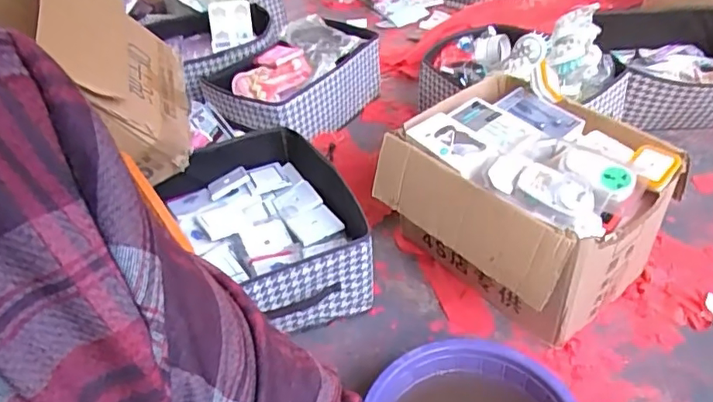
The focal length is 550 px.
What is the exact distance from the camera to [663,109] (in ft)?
4.258

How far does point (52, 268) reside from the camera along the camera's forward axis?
0.552 feet

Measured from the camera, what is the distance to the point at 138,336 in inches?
7.13

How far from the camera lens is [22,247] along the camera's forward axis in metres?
0.165

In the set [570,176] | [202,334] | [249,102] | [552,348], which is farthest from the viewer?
[249,102]

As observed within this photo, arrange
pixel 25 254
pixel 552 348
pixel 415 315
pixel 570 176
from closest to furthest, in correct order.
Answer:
pixel 25 254, pixel 570 176, pixel 552 348, pixel 415 315

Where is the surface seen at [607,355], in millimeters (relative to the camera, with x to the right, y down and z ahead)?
(412, 252, 905)

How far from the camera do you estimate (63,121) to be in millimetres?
184

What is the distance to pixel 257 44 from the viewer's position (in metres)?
1.621

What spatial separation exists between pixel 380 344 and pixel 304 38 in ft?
3.377

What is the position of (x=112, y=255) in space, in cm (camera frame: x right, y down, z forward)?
(-7.9, 1.8, 17.9)

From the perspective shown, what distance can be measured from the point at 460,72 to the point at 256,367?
1.126m

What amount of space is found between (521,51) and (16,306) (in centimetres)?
118.8

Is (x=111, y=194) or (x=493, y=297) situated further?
(x=493, y=297)

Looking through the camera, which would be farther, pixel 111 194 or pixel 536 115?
pixel 536 115

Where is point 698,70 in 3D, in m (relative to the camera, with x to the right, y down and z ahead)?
(0.864, -0.330, 1.393)

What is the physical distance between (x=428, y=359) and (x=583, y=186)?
0.334 meters

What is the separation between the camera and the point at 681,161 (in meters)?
0.840

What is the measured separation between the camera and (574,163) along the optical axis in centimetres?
81.2

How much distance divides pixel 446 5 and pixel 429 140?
1.294m

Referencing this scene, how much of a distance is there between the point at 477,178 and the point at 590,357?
0.355 meters

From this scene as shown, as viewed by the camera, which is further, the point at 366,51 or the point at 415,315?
the point at 366,51

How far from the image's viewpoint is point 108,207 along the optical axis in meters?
0.179
